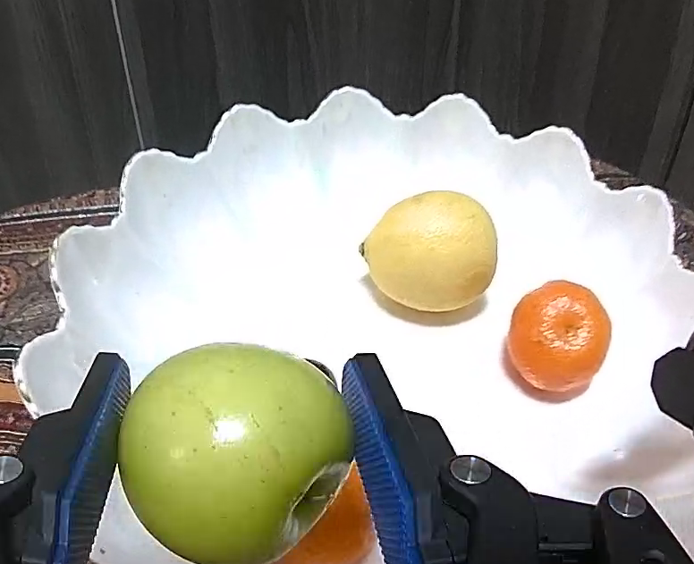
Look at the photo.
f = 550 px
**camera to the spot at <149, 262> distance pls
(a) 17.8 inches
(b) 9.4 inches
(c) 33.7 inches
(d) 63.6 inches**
(b) 9.4 inches

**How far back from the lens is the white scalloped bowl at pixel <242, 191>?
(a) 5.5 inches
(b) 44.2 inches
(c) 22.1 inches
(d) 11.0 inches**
(d) 11.0 inches

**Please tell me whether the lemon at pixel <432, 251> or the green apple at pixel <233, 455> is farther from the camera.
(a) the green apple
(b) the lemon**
(b) the lemon

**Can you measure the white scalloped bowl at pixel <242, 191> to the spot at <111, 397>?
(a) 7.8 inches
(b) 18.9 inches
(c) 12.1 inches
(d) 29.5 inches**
(a) 7.8 inches

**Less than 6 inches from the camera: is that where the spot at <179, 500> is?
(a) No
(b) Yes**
(b) Yes

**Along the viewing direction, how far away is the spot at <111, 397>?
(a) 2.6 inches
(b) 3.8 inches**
(b) 3.8 inches

